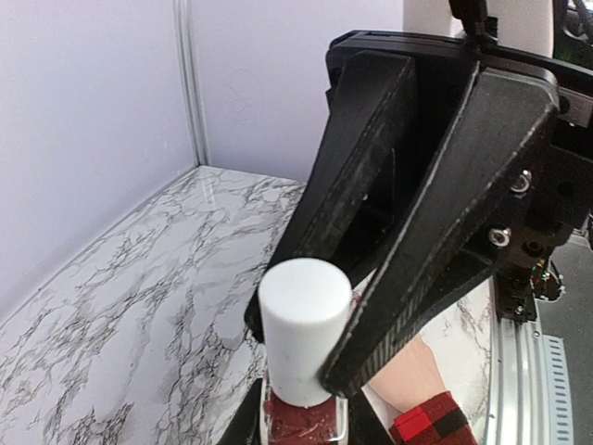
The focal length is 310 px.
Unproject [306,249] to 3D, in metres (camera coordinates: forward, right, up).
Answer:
(0.064, 0.001, -0.004)

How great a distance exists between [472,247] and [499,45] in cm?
6.3

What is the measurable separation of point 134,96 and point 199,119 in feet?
0.701

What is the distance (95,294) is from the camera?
42.8cm

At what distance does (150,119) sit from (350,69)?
27.95 inches

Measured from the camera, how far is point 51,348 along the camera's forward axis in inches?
13.26

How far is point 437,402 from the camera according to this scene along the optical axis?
0.814 ft

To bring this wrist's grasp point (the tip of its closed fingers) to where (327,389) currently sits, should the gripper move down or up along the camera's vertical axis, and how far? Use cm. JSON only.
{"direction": "up", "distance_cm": 2.0}

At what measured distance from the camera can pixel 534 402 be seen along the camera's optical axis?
0.875ft

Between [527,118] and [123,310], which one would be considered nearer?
[527,118]

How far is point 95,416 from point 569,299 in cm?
71.2

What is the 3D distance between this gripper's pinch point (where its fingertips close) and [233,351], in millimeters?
296

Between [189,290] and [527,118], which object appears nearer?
[527,118]

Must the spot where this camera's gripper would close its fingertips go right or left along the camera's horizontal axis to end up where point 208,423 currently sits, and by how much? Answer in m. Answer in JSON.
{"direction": "left", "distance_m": 0.102}

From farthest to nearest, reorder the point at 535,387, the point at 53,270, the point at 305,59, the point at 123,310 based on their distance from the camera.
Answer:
the point at 305,59 > the point at 53,270 > the point at 123,310 > the point at 535,387

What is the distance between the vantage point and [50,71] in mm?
384

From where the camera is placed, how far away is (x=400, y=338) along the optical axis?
0.061 metres

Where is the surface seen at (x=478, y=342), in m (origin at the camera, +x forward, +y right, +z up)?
(0.348, 0.231, -0.150)

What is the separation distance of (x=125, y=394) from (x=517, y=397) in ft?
1.553

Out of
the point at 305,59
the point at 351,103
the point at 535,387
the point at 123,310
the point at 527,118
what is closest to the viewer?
the point at 527,118

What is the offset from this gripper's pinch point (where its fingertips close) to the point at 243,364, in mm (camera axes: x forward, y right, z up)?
(252, -71, -109)

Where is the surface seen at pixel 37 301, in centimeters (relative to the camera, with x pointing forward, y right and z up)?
(40.6, -46.8, -12.9)

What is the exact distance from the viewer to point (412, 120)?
0.258ft

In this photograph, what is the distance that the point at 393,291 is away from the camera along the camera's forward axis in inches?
2.11

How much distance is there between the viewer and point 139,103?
1.982ft

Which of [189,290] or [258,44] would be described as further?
[258,44]

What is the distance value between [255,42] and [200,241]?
45.4 cm
